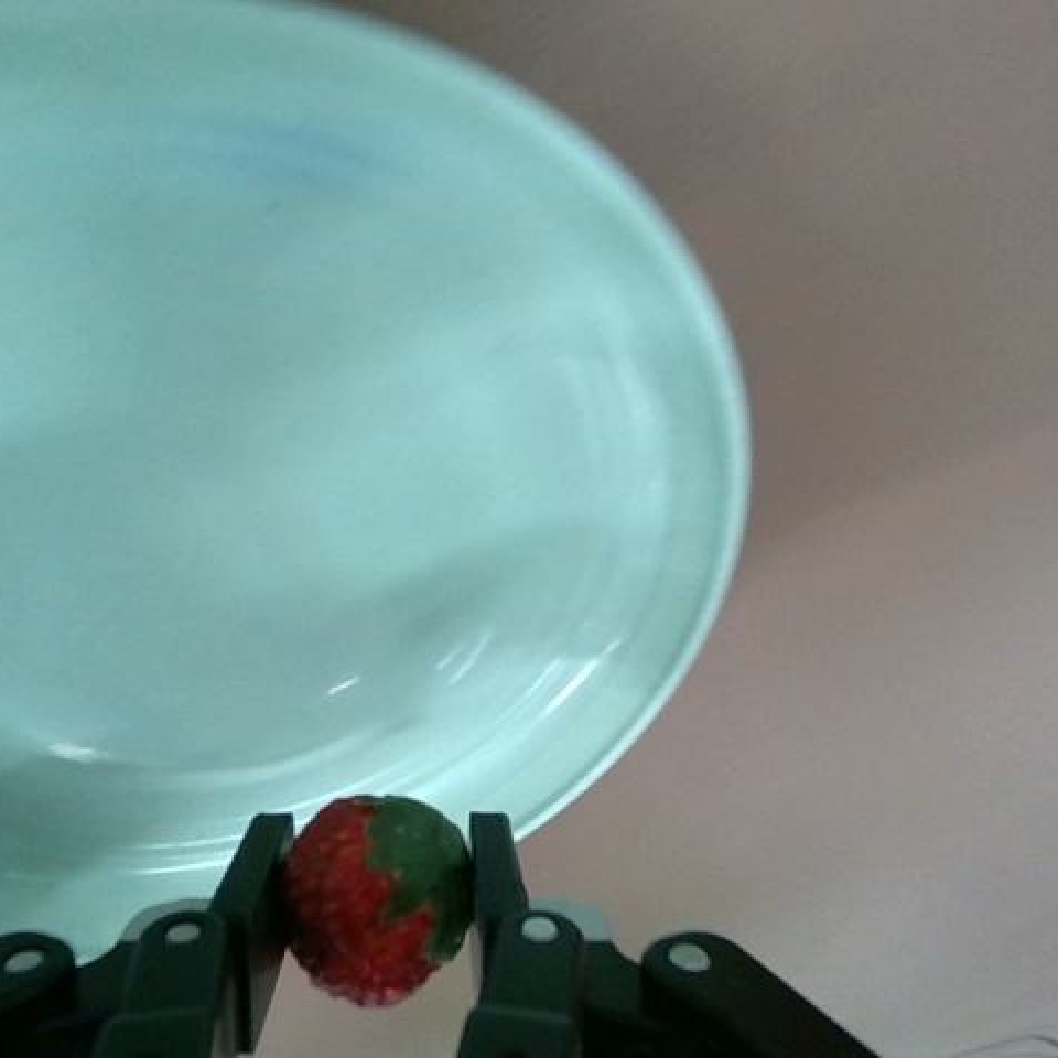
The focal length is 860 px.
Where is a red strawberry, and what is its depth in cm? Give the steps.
Pixel: (362, 909)
Opposite edges: (378, 799), (378, 1006)
Apparent size = 1006 − 799 = 207 px
Physical size ≈ 3.1 cm
Depth = focal length × physical size ÷ apparent size = 860 × 3.1 ÷ 207 = 12.9 cm
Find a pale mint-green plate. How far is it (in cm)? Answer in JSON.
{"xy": [159, 439], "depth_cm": 14.3}
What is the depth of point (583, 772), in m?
0.197
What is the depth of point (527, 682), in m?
0.194
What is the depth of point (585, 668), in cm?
19.0
